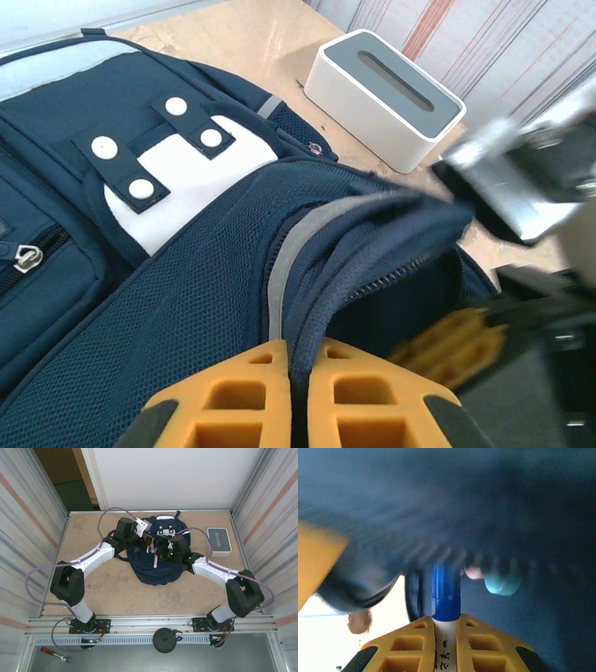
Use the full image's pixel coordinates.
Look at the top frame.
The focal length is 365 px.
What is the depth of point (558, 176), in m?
0.108
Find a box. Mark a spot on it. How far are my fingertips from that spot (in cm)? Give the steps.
Where the fingertips would meet: pixel (297, 354), depth: about 9.4 cm
Box: pixel (382, 98), depth: about 41.7 cm
Forward = object depth - fingertip depth = 41.7 - 9.4 = 32.3 cm
Right of the fingertips: about 10.1 cm
Down from the fingertips: about -17.6 cm
Straight-line distance = sqrt(forward^2 + right^2 + down^2) = sqrt(32.3^2 + 10.1^2 + (-17.6)^2) = 38.1 cm
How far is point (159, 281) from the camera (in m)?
0.160
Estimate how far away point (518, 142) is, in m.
0.111
